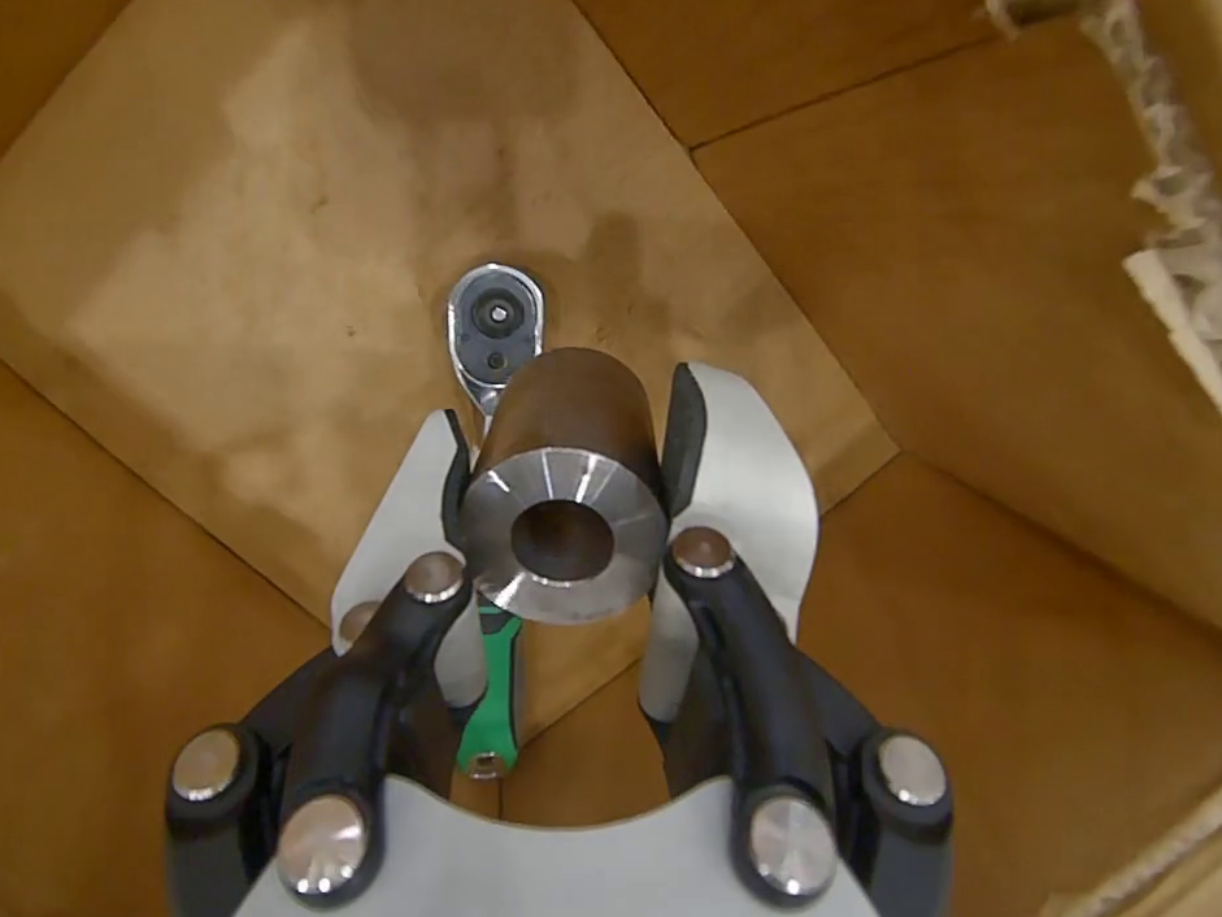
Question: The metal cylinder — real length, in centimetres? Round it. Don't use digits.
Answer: five centimetres

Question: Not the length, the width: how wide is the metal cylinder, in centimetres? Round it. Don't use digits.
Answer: three centimetres

